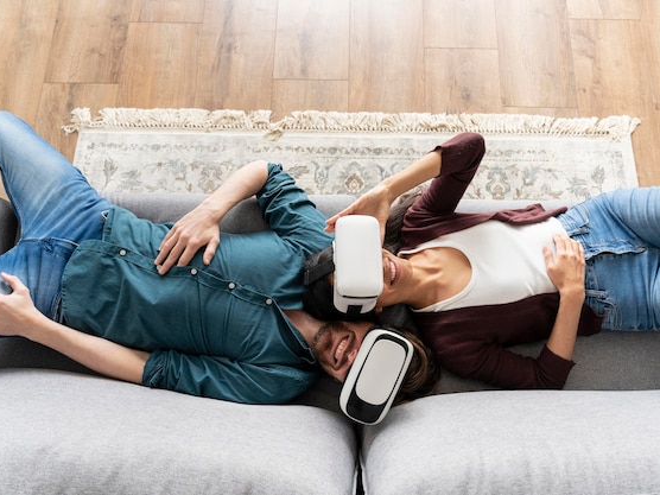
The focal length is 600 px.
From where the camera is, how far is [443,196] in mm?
1410

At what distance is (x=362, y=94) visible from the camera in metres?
1.97

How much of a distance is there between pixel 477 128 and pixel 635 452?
3.78 feet

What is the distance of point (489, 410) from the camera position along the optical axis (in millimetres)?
1164

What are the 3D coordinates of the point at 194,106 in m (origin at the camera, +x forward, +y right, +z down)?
(1.97, -0.45, -0.47)

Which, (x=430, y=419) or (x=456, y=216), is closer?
(x=430, y=419)

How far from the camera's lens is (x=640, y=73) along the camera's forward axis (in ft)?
6.55

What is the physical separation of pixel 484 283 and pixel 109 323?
839 millimetres

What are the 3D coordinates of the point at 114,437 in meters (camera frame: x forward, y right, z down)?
(1.05, -0.38, 0.33)

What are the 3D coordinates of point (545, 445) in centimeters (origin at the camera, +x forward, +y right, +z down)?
(105, 38, 35)

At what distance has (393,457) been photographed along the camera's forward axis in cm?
109

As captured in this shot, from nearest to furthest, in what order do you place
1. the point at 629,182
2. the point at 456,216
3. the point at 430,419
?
the point at 430,419, the point at 456,216, the point at 629,182

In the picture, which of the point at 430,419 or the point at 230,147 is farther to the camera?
the point at 230,147

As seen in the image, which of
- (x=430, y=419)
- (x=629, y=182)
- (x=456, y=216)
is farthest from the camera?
(x=629, y=182)

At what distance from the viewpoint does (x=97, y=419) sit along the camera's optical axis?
3.58 ft

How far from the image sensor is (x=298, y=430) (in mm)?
1154

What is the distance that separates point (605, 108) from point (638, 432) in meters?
1.23

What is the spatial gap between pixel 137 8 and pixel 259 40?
1.49ft

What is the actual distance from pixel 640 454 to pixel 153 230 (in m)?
1.09

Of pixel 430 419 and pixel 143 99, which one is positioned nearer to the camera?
pixel 430 419

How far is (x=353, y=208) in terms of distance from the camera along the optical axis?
1325mm

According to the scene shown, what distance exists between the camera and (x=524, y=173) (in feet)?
6.10

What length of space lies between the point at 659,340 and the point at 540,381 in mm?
322
